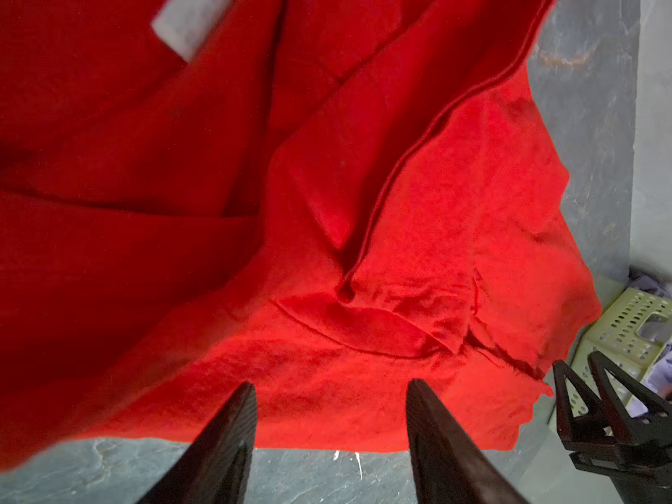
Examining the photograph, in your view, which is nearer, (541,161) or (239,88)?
(239,88)

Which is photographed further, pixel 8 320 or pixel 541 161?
pixel 541 161

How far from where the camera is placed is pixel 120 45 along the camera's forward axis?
0.07 m

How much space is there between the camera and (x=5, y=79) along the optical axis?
0.206 feet

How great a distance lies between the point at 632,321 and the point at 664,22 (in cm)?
45.9

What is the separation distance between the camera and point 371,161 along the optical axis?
0.12 meters

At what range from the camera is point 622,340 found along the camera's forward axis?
48.0 centimetres

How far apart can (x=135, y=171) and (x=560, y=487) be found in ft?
3.31

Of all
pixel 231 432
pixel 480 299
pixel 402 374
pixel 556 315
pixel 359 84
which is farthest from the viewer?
pixel 556 315

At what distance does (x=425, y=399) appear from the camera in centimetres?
8.4

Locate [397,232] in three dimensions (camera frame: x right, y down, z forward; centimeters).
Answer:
(3.0, -0.9, 13.5)

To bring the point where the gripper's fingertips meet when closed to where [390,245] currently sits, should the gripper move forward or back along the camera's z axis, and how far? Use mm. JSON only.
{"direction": "forward", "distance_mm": 40}

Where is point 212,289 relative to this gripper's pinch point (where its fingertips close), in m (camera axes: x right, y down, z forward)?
(-0.043, -0.035, 0.008)

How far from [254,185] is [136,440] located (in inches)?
4.30

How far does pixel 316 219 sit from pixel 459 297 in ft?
0.36

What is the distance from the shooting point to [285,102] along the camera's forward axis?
0.310 feet

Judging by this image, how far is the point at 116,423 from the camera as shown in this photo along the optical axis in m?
0.10

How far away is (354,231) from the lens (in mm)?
122

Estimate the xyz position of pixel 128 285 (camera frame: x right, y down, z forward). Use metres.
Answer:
(-0.068, 0.010, 0.092)

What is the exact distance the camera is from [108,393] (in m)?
0.09

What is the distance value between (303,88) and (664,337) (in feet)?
2.24

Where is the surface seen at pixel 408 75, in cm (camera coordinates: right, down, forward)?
(2.9, -6.5, 10.9)

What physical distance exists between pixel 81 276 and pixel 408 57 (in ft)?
0.43

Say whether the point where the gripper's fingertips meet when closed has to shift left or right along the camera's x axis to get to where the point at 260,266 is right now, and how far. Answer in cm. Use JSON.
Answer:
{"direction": "left", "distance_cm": 2.5}

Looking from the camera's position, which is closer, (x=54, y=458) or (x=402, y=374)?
(x=54, y=458)

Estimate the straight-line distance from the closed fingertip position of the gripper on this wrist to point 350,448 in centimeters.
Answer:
11.3

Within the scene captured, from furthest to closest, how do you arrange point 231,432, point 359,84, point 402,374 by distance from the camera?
point 402,374
point 359,84
point 231,432
